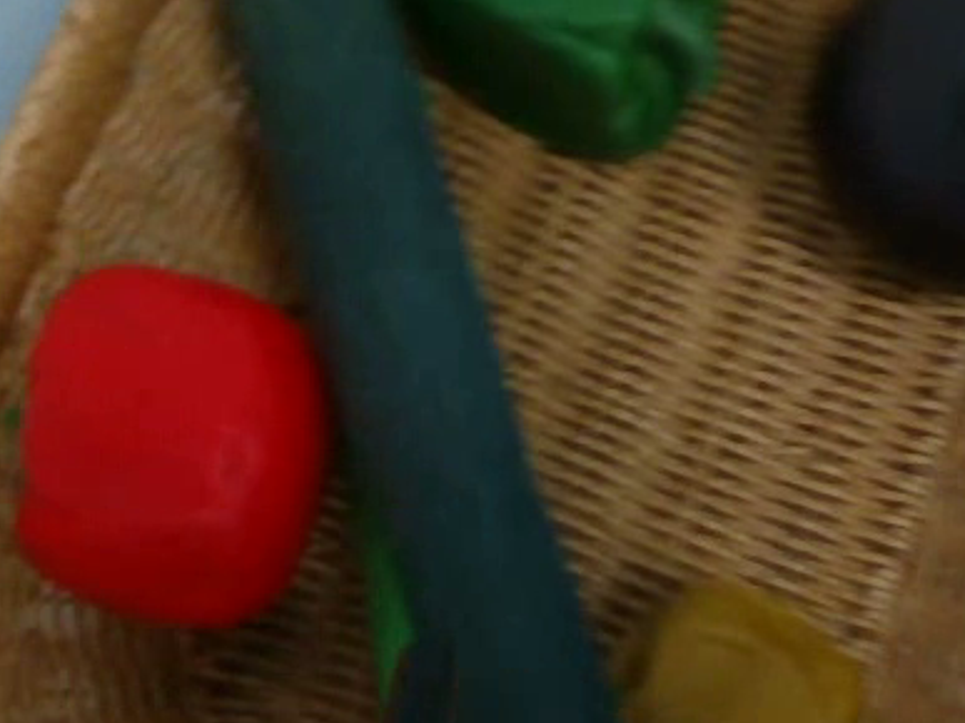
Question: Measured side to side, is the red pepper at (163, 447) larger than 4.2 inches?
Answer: No

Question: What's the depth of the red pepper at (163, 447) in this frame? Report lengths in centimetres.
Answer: 31.2 centimetres

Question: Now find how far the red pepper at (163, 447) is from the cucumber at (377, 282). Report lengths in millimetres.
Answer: 56 millimetres

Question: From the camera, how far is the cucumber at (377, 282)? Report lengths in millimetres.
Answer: 312 millimetres

